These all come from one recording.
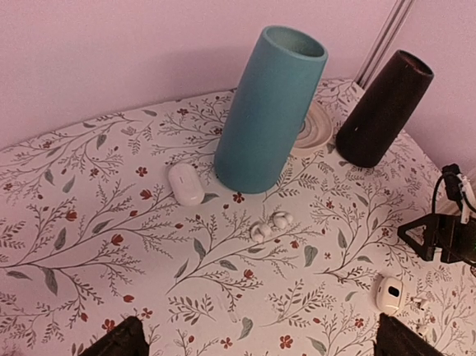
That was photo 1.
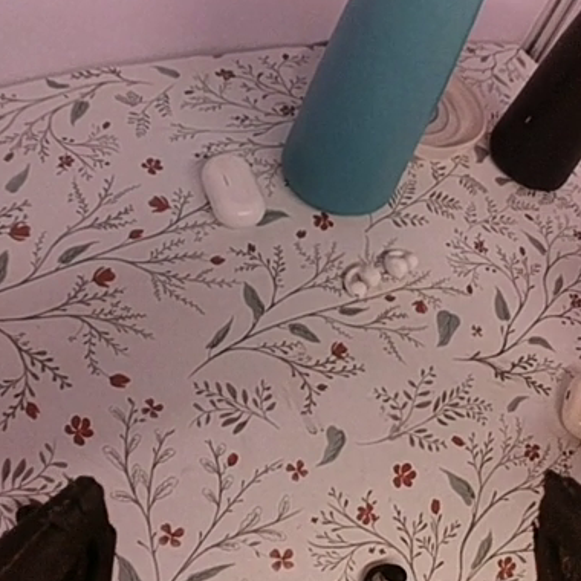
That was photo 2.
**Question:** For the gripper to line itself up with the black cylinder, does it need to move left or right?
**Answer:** right

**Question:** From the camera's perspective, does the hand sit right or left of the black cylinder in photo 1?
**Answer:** left

